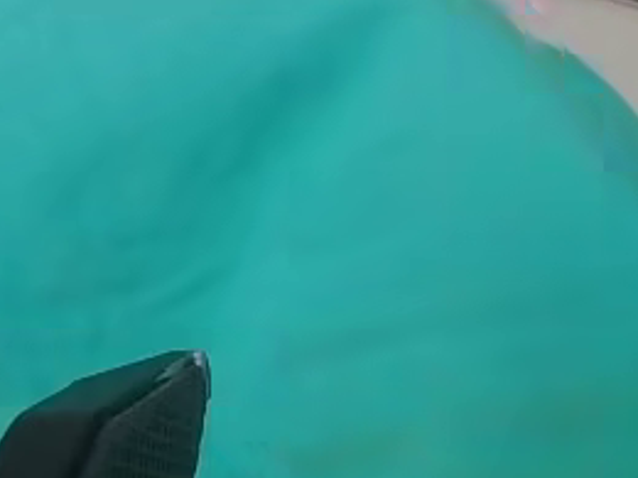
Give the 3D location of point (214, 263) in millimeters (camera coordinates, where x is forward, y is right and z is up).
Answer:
(187, -19, -5)

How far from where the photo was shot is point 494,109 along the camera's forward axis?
19.7cm

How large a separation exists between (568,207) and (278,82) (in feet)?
0.206

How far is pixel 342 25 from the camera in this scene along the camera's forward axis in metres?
0.201

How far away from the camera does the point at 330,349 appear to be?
0.576ft

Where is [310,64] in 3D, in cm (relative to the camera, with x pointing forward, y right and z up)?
(19.8, -0.1, 3.5)

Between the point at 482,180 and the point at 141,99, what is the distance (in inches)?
2.64

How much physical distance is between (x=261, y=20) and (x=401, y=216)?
50 mm

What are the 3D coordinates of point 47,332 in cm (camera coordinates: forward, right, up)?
(17.6, -4.7, -1.7)

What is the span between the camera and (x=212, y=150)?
192 mm

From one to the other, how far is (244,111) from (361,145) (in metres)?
0.024

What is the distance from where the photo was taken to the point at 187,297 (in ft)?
0.602

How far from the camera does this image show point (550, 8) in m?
0.494

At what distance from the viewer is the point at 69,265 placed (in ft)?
0.594

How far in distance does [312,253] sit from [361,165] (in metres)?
0.021

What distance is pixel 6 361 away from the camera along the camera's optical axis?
6.80 inches

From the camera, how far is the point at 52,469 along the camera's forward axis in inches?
2.88

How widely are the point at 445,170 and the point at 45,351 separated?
81 mm
